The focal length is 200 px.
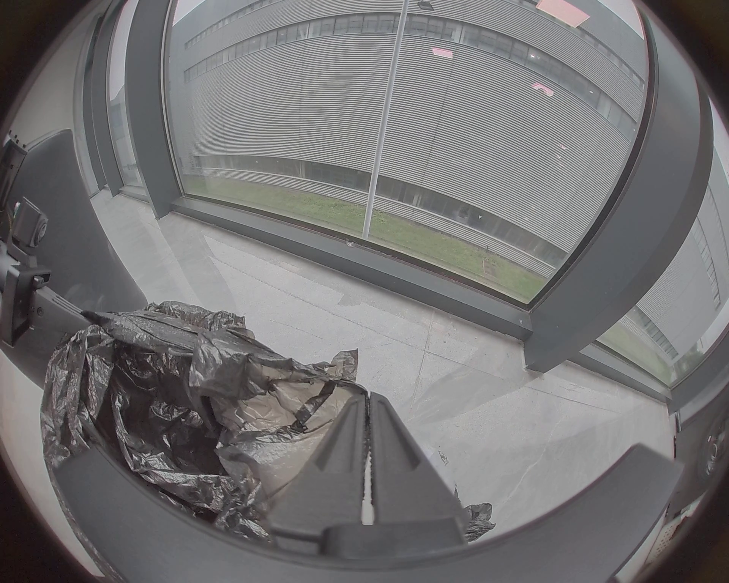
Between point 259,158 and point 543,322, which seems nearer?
point 543,322

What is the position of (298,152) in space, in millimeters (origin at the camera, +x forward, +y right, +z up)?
(398, -156, 338)

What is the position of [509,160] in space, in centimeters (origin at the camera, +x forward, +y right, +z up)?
(26.3, 26.2, 23.9)

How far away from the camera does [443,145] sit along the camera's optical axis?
0.297 meters

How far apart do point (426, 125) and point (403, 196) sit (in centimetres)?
14.9

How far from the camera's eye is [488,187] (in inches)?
12.29

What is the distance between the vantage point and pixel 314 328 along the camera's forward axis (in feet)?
1.206

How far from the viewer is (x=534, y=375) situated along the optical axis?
1.119ft

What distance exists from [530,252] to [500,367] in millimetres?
257

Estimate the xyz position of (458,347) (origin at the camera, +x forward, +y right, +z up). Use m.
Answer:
(0.374, 0.194, -0.112)

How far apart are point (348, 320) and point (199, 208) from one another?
2.322ft

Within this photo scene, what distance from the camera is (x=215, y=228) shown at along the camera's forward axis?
549mm

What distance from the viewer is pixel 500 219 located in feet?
1.106

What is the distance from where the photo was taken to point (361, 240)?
48.8 centimetres

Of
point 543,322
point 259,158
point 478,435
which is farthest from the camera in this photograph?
point 259,158

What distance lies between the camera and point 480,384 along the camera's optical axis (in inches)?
12.88

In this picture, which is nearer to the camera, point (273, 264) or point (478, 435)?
point (478, 435)

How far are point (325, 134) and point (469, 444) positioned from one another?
0.658 meters

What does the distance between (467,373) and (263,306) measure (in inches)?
16.90

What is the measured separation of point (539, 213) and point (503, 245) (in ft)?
0.333

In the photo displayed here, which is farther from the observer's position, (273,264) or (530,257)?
(273,264)

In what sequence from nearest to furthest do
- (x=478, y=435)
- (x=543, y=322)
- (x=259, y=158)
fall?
(x=478, y=435)
(x=543, y=322)
(x=259, y=158)

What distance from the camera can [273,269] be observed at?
45.3cm
